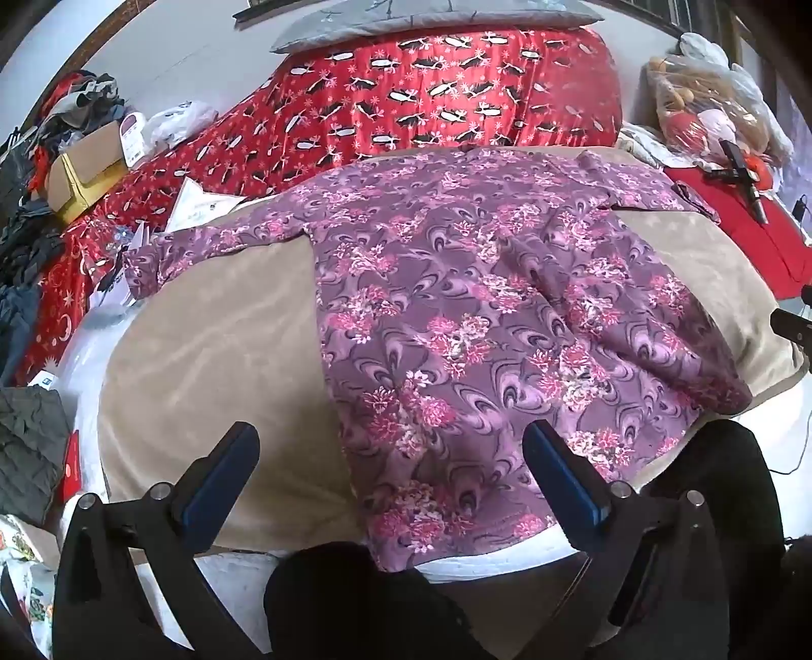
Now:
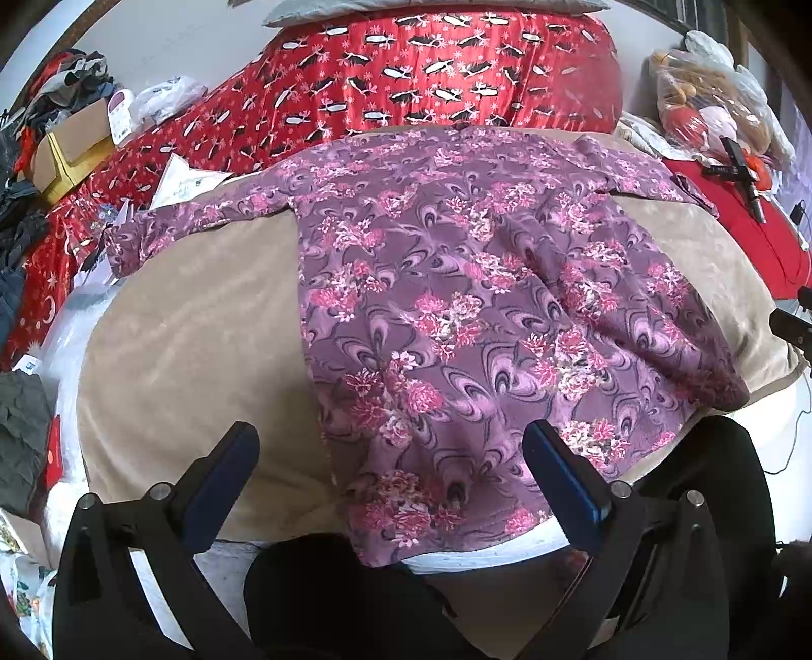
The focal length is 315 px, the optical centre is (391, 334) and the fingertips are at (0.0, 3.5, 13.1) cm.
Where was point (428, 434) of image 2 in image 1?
[441, 447]
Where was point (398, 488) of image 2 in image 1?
[413, 497]
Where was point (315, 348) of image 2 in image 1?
[335, 369]
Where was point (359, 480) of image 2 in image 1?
[377, 490]
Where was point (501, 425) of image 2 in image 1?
[509, 436]
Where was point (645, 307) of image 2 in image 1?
[646, 320]
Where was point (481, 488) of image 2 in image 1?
[491, 495]
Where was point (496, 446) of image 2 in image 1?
[505, 456]
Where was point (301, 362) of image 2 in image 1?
[321, 382]
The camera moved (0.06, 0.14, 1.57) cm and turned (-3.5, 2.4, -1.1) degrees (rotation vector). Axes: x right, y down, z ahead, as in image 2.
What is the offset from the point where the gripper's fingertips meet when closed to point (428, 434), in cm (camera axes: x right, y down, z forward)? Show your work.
In image 1: (441, 447)
Lens distortion: small
With the camera's turn undone = (441, 447) rotated by (3.5, -2.4, 1.1) degrees = (425, 426)
Shift in y = 426 - 434 = -8 px, too small to triangulate
Depth ≈ 18.3 cm
Right of the camera ≈ 2.2 cm
Down from the camera ≈ 6.1 cm
From the fingertips = (right, down, depth) - fingertips = (2.2, 6.1, 18.3) - (0.0, 3.5, 13.1) = (2.2, 2.6, 5.2) cm
If I closed now, would that point be between the fingertips? no
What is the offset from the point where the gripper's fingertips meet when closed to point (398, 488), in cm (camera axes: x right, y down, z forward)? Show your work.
In image 1: (413, 497)
Lens distortion: too large to triangulate
Depth ≈ 17.4 cm
Right of the camera ≈ 0.4 cm
Down from the camera ≈ 9.3 cm
From the fingertips = (right, down, depth) - fingertips = (0.4, 9.3, 17.4) - (0.0, 3.5, 13.1) = (0.4, 5.8, 4.3) cm
If I closed now, would that point be between the fingertips? no
